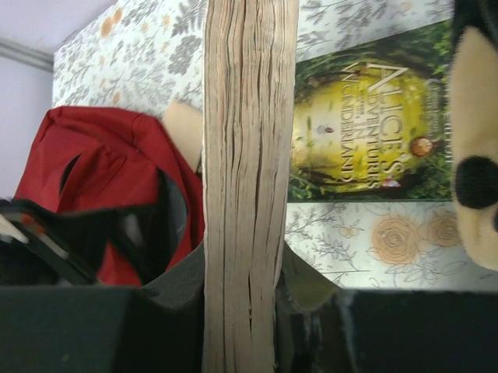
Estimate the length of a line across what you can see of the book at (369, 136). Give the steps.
Physical size: about 14.9 cm
Endpoints: (369, 43), (369, 199)
Apparent size = 199 - 43 = 156 px
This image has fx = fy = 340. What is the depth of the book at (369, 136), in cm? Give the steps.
Distance from the camera = focal length * physical size / apparent size = 340 * 14.9 / 156 = 32.5 cm
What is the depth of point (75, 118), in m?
0.55
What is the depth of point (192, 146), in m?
0.44
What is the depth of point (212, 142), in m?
0.08
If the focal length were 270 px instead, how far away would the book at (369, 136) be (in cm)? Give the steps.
Distance from the camera = focal length * physical size / apparent size = 270 * 14.9 / 156 = 25.8 cm
